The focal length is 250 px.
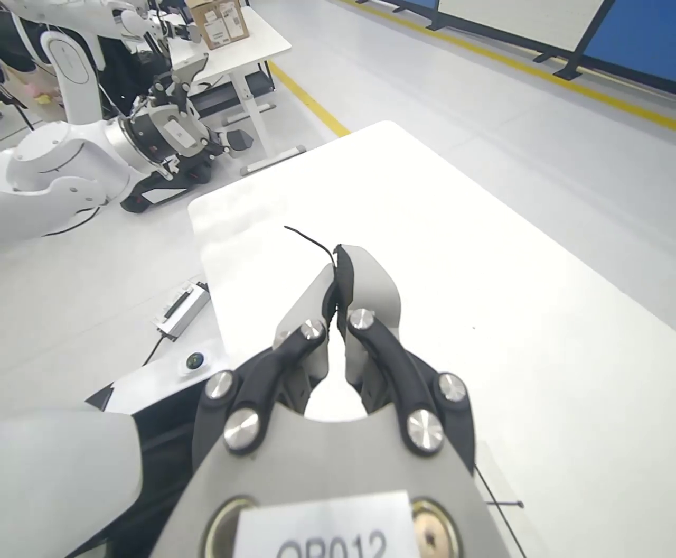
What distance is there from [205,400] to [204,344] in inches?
31.01

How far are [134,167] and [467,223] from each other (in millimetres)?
555

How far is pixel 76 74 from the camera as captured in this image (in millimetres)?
1061

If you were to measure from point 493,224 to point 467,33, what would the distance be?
8.731 ft

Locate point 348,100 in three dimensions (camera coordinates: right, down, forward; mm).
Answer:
(63, -1316, 1859)

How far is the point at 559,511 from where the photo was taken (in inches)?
10.08

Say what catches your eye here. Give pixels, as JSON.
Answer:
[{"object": "zip tie", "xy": [309, 239]}]

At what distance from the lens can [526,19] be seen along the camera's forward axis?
5.552ft

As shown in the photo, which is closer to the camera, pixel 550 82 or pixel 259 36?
pixel 259 36

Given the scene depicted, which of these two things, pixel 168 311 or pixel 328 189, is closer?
pixel 328 189

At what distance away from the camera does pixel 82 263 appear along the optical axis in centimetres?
145.4

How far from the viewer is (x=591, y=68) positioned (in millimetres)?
1567

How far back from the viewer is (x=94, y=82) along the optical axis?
111.3 centimetres

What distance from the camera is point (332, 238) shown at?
18.55 inches

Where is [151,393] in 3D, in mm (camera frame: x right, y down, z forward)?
(-548, 363, 675)

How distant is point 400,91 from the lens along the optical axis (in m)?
1.80

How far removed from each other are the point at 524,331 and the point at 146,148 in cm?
60.4

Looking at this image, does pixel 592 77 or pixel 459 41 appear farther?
pixel 459 41
